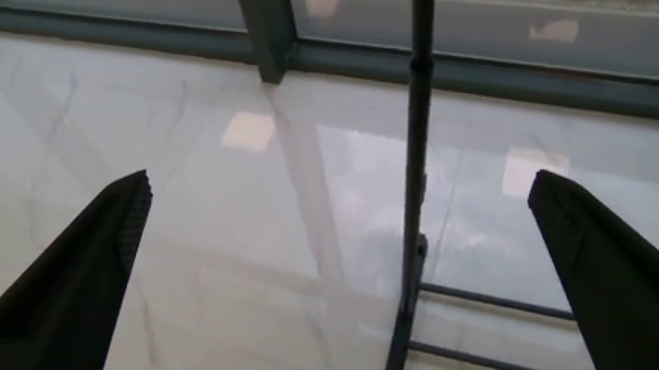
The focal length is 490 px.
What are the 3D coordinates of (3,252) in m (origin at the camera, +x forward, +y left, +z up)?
(1.296, 0.908, -0.190)

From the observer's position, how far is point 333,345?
109.7 cm

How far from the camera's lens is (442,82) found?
1.456 m

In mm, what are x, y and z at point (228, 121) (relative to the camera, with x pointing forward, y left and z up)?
(1502, 313, 194)

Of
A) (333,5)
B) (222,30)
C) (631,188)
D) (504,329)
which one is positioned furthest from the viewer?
(222,30)

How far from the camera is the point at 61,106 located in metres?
1.609

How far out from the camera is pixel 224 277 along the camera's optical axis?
121.0 cm

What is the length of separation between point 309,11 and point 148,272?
0.898 metres

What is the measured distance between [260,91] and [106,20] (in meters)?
0.707

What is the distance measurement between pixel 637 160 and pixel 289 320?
96.3 cm

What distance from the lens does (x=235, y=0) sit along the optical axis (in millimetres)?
1544

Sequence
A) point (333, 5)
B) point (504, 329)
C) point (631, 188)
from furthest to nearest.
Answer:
1. point (333, 5)
2. point (631, 188)
3. point (504, 329)

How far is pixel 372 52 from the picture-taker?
5.040 ft

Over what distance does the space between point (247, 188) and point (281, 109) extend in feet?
0.971

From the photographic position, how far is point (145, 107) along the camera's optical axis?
61.51 inches

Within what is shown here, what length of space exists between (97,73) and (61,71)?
15.1 cm

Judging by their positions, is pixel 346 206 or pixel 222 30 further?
pixel 222 30

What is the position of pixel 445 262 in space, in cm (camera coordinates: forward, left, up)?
(118.7, -27.2, -18.5)

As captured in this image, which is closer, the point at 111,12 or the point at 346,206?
the point at 346,206

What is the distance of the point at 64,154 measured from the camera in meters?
1.484

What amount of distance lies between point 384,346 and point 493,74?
832 millimetres

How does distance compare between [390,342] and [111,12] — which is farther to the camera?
[111,12]

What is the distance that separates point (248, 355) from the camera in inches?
43.14
